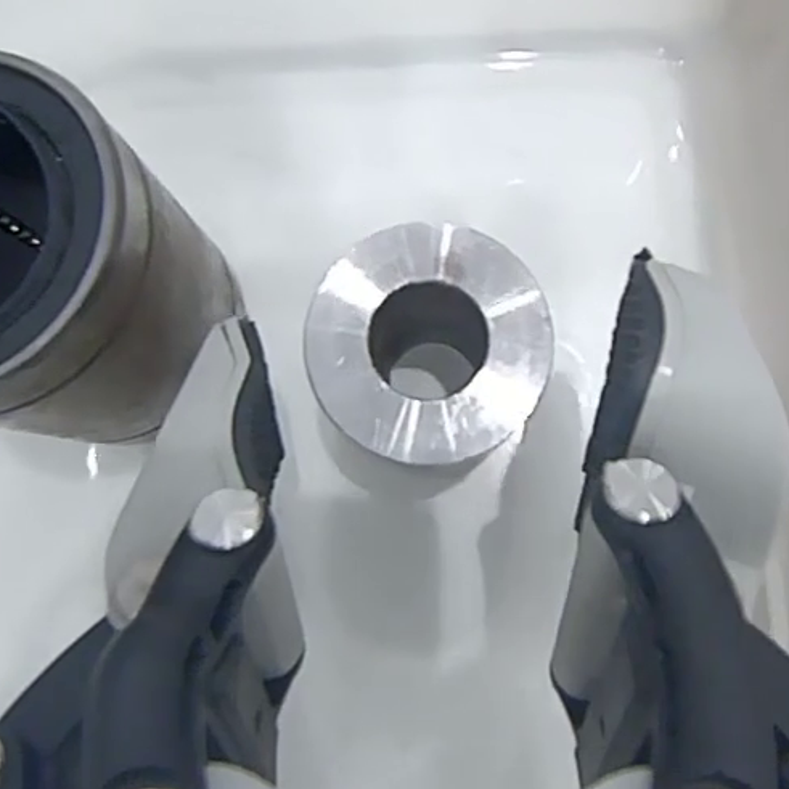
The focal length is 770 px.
**Question:** Is the small silver bushing narrow enough for a parallel gripper with a 80 millimetres stroke? Format: JSON
**Answer:** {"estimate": true}

**Question:** With the small silver bushing as the goal, is the required motion of the larger linear bearing to the left or to the right in the image? Format: JSON
**Answer:** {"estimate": "right"}

